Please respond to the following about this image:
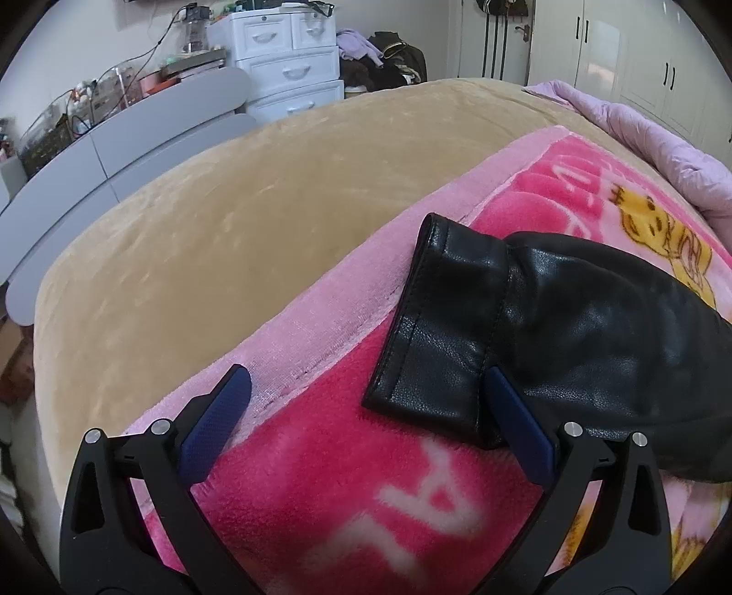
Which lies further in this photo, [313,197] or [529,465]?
[313,197]

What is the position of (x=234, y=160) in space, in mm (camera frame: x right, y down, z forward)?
(-153, -152, 276)

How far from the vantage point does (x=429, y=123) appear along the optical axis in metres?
0.345

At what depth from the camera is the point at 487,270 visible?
11.6cm

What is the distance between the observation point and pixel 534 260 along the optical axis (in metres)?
0.117

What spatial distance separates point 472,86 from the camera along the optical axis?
26.85 inches

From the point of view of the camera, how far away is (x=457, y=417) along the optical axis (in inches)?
3.79

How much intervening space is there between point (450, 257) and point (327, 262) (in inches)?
2.82

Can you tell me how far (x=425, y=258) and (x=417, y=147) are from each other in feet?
0.708

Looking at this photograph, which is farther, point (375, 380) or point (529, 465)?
point (375, 380)

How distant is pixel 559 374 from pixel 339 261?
128 millimetres

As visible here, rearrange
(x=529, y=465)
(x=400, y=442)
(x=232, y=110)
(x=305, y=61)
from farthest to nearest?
(x=305, y=61)
(x=232, y=110)
(x=400, y=442)
(x=529, y=465)

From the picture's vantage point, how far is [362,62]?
42.52 inches

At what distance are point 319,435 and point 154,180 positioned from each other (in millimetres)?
404

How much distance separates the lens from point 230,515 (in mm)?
73

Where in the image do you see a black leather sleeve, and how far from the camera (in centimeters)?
[526,329], 10.8 centimeters

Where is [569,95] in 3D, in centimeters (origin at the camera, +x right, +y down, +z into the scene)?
(95.1, -91.4, 80.5)

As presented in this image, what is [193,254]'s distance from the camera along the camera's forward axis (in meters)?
0.169
